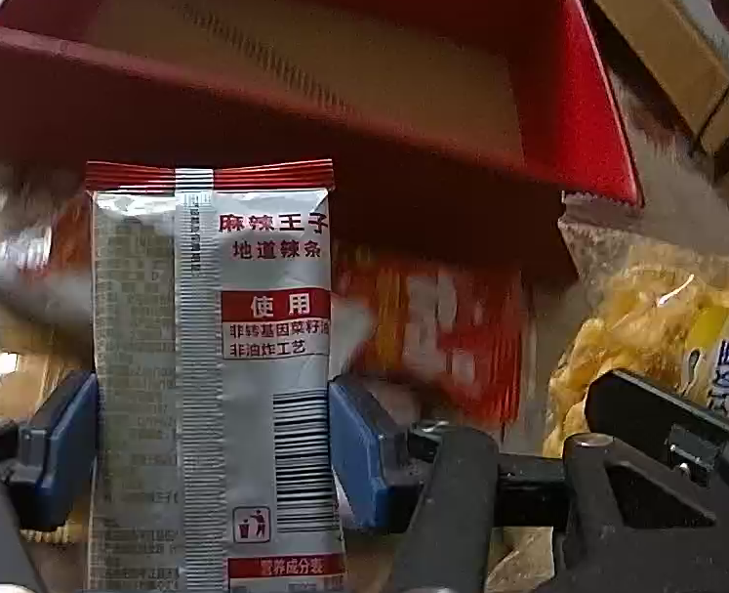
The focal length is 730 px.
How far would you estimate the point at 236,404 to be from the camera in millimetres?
138

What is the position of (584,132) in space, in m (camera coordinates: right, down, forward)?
(0.112, -0.078, 0.347)

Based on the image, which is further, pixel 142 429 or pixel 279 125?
pixel 279 125

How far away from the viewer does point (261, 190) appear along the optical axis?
0.153 metres

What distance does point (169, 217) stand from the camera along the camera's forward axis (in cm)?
14.6

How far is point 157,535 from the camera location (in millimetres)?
130

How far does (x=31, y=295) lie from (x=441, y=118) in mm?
234

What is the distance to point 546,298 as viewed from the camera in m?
0.339

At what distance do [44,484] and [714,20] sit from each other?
574 mm

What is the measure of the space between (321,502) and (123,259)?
2.47 inches

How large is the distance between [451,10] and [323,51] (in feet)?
0.286

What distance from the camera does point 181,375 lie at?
138 mm

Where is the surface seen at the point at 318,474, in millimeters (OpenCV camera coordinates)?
(-8, 34, 137)

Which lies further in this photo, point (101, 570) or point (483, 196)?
point (483, 196)

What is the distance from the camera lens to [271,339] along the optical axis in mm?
143

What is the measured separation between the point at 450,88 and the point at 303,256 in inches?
10.93

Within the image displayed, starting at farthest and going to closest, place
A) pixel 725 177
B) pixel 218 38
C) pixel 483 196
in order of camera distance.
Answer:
1. pixel 725 177
2. pixel 218 38
3. pixel 483 196

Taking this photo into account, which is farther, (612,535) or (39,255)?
(39,255)

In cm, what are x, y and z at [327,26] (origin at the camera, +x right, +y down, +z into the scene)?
(-1.8, -15.2, 39.5)

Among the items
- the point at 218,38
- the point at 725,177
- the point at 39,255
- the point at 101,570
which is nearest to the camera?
the point at 101,570

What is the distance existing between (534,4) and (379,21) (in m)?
0.095

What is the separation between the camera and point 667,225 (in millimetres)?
401

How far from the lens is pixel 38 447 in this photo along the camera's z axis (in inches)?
3.89
